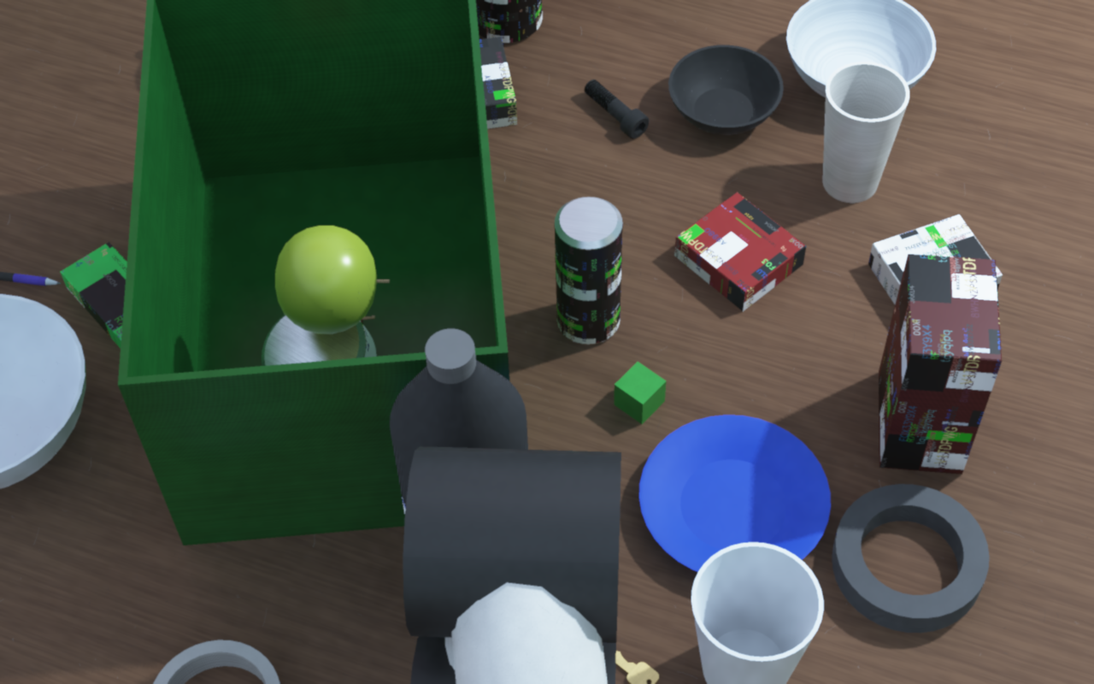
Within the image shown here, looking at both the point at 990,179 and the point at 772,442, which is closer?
the point at 772,442

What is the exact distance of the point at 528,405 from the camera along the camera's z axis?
1.354 meters

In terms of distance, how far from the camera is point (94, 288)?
55.24 inches

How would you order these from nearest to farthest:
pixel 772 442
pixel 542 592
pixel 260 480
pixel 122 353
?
pixel 542 592
pixel 122 353
pixel 260 480
pixel 772 442

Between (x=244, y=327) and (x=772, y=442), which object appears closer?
(x=772, y=442)

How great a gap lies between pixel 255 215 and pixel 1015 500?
0.690 m

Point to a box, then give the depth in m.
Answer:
(739,250), 1.409 m

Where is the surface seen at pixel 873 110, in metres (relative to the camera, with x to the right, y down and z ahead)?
(0.284, -0.201, 1.445)

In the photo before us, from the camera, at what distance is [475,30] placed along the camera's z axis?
1.295 m

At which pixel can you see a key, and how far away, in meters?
(637, 671), 1.213 meters

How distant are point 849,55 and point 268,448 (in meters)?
0.711

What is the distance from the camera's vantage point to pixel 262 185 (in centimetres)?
149.5

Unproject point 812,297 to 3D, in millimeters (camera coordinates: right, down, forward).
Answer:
(225, -38, 1413)

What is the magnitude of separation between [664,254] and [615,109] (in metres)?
0.161

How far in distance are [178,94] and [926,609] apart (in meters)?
0.734

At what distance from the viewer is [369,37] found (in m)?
1.380

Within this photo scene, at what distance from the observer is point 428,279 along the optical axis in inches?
56.23

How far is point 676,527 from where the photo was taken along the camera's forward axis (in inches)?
50.19

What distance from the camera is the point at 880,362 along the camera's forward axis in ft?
4.443
